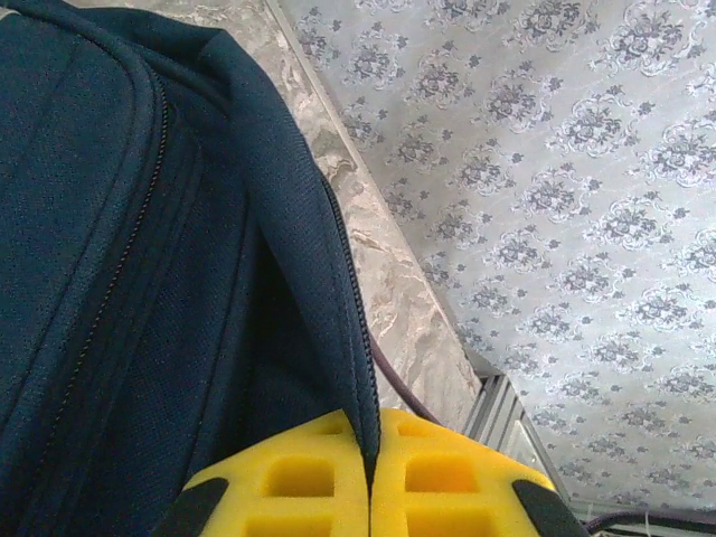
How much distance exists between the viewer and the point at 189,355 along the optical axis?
11.1 centimetres

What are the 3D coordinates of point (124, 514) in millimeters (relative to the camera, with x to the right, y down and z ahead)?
(-55, 56, 100)

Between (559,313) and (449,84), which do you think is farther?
(559,313)

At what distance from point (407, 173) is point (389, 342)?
0.228 meters

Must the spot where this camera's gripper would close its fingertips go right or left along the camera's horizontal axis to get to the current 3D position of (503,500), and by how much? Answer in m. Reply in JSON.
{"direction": "right", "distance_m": 0.017}

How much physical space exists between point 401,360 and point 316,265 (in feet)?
1.387

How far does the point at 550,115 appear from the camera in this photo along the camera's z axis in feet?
1.512

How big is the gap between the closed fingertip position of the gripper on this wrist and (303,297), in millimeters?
32

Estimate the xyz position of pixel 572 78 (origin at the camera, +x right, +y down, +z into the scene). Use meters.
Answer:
(0.208, -0.190, 0.433)

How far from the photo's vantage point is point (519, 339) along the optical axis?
632 millimetres

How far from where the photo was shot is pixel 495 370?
0.687 metres

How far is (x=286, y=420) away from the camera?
0.119 metres

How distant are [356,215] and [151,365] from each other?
0.398m

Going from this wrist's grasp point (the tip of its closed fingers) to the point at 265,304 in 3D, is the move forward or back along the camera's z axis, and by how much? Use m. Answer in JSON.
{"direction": "forward", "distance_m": 0.036}

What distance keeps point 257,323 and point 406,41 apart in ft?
1.519

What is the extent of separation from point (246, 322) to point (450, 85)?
17.93 inches

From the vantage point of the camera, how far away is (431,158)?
55.4 centimetres

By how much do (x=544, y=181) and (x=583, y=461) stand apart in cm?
47.5

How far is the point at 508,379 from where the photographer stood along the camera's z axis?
68.0 cm

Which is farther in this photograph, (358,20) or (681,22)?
(358,20)

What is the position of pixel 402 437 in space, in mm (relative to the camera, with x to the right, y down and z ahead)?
(7, 29, 76)

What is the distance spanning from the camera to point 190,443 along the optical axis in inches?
4.14

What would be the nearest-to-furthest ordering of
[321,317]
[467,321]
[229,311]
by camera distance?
[321,317] → [229,311] → [467,321]

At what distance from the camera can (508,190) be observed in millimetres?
527

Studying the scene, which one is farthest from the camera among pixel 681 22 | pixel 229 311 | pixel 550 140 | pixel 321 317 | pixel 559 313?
pixel 559 313

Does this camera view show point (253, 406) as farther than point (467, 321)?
No

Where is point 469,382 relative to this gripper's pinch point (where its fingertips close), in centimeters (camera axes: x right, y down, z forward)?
(14.3, 11.9, 50.4)
